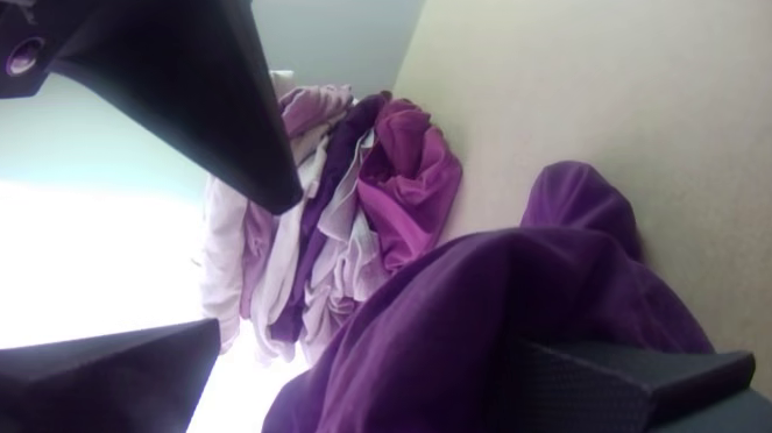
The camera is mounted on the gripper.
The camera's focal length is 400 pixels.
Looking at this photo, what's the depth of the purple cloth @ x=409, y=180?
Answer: 11.6 inches
